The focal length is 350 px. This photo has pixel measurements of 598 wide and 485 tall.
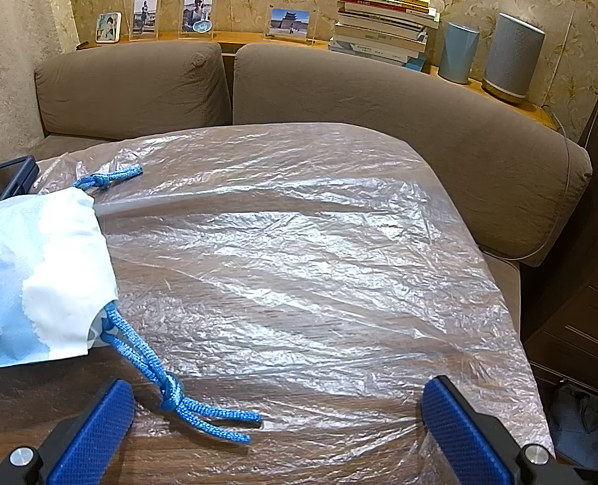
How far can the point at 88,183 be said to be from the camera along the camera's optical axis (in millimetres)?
176

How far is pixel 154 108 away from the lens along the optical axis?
3.154 feet

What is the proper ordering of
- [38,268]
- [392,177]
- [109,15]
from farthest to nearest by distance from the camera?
[109,15], [392,177], [38,268]

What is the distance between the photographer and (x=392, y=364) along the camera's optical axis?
0.11 metres

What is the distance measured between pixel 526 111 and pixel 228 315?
978 millimetres

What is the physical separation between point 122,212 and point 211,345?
0.09 metres

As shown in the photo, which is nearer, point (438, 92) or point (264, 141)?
point (264, 141)

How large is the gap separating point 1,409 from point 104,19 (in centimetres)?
155.0

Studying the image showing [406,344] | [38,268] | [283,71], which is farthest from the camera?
[283,71]

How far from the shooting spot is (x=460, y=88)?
70.3 cm

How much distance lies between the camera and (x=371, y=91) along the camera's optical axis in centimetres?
74.1

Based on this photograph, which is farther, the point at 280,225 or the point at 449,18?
the point at 449,18

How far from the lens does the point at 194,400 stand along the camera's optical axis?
0.10m

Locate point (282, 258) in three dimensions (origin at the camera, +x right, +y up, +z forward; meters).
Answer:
(-0.007, -0.006, 0.144)

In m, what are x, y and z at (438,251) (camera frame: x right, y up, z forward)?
(0.063, -0.003, 0.151)

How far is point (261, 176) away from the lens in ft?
0.59

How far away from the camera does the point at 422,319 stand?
4.96 inches

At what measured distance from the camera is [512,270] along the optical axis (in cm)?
80.8

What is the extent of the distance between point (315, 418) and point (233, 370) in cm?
3.2

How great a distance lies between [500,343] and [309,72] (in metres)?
0.79

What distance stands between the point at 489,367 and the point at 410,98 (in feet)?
2.41

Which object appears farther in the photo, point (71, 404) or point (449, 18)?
point (449, 18)

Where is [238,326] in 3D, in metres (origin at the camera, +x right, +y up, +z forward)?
(-0.022, -0.030, 0.122)
